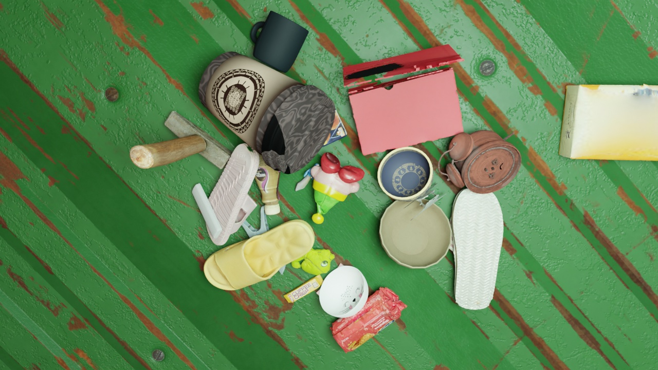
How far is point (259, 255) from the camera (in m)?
0.969
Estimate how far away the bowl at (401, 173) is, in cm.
97.8
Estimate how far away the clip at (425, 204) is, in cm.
97.0
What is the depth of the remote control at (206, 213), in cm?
101.8
